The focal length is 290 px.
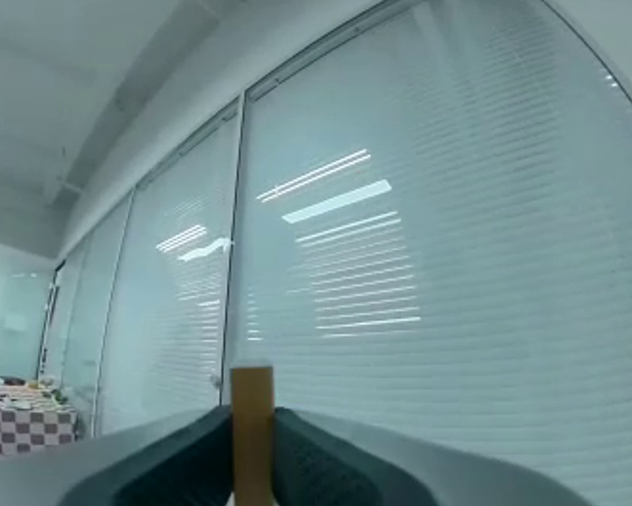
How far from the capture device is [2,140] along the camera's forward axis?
203.8 cm

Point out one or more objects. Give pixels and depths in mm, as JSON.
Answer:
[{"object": "tan block", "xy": [252, 449], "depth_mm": 92}]

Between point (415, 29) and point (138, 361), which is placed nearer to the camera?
point (415, 29)

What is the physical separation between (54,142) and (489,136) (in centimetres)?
390.0

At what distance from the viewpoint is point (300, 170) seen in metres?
0.879

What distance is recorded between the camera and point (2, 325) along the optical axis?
7.889 feet

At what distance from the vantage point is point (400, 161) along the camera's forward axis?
698 millimetres

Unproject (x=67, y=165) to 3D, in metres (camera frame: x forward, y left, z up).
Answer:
(2.715, 3.055, 1.190)

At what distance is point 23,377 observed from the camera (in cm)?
246.4

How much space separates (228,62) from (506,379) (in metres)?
1.861

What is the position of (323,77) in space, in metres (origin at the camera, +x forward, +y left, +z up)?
(0.961, -0.048, 0.624)

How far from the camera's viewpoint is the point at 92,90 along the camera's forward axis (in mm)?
1963

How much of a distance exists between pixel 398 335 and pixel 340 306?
5.82 inches

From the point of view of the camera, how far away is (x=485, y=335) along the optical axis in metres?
0.491

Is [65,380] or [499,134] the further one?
[65,380]

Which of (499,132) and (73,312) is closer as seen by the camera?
(499,132)

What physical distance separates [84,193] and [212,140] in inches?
125.98

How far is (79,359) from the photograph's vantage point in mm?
1578
